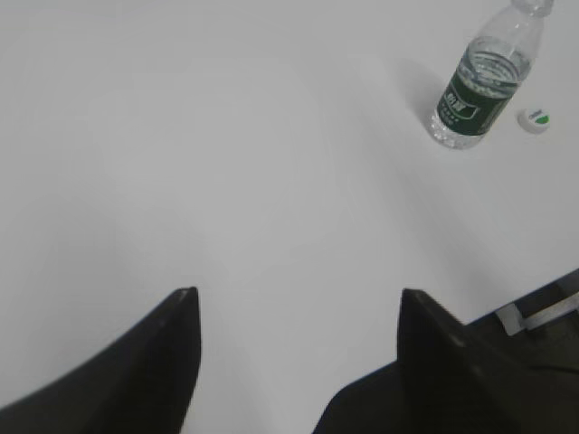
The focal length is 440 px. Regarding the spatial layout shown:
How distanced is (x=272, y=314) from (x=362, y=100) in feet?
0.85

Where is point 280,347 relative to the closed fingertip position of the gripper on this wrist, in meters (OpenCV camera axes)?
(-0.009, 0.080, 0.223)

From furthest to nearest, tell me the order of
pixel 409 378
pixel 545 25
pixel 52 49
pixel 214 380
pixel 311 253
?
pixel 545 25 → pixel 52 49 → pixel 311 253 → pixel 214 380 → pixel 409 378

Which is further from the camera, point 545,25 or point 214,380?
point 545,25

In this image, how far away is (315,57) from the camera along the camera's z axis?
52.0 cm

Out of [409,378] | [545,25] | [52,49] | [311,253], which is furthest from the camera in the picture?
[545,25]

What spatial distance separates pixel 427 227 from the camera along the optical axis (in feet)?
1.36

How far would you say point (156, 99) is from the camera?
0.46 m

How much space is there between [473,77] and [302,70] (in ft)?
0.60

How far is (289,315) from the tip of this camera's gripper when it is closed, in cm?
24.4

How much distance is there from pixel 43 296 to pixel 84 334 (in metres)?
0.05

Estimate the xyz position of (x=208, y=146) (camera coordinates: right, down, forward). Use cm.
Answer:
(-7.9, -5.5, 43.7)

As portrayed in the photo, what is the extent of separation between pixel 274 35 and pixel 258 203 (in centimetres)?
23.5

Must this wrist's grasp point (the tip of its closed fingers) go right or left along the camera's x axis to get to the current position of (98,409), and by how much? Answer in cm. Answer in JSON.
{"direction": "left", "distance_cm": 3.1}

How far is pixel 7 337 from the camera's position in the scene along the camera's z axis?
0.33m

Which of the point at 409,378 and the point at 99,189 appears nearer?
the point at 409,378

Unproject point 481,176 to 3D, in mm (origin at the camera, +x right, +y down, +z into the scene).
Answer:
(194, -26, 452)

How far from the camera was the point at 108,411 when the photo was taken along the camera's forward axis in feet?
0.22

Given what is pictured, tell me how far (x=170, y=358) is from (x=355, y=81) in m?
0.46

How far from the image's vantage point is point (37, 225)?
37.6 cm

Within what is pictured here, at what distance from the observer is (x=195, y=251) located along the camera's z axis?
1.239ft

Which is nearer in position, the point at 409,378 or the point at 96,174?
the point at 409,378

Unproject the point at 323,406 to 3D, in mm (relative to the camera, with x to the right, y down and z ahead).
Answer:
(25, 148, 325)

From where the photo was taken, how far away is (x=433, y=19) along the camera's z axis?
57.9 cm

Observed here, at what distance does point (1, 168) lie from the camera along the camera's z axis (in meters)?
0.40

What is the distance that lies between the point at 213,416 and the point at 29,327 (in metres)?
0.15

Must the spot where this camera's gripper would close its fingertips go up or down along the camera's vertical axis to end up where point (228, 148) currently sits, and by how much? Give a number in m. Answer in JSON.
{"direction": "up", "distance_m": 0.084}
